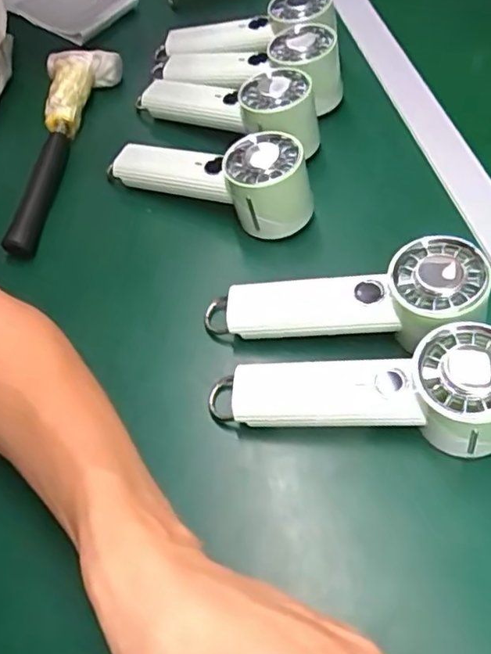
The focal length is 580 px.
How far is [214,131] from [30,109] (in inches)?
10.99

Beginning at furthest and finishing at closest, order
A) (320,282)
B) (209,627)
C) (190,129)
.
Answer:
(190,129) > (320,282) > (209,627)

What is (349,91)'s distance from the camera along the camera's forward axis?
1.914 feet

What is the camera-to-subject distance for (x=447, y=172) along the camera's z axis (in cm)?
51.2

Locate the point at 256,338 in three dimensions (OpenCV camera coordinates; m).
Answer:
(0.008, 0.007, 0.423)

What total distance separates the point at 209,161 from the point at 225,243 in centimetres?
6.9

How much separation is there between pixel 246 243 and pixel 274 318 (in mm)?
98

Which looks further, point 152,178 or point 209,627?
point 152,178

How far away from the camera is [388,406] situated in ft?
1.18

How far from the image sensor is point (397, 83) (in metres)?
0.60

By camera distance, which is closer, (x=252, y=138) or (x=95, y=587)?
(x=95, y=587)

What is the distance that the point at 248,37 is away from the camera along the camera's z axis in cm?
56.8

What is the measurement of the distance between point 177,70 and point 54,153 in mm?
147

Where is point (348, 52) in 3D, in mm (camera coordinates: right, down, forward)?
(109, -291, 595)

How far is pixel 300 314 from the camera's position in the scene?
406 mm

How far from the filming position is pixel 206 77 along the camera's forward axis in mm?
539

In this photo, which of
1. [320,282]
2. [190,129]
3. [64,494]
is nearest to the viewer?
[64,494]

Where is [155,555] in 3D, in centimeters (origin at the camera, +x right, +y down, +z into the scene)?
(-3.4, 8.5, 22.5)

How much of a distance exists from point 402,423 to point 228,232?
215 millimetres

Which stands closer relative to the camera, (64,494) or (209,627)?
(209,627)

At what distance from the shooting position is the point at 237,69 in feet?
1.79

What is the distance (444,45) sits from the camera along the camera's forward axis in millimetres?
1173

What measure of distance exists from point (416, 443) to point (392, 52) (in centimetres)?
45.5
